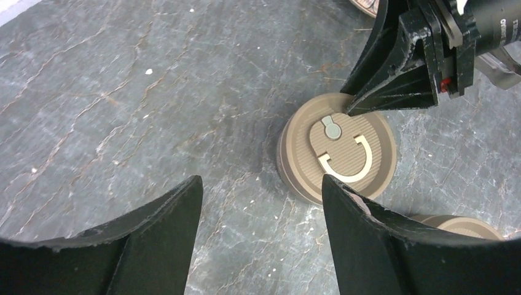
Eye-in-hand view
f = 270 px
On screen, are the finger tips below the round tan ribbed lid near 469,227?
no

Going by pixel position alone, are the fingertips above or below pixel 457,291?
above

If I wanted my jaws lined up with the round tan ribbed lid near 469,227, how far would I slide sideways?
0.210 m right

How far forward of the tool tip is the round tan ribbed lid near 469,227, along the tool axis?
roughly 0.026 m

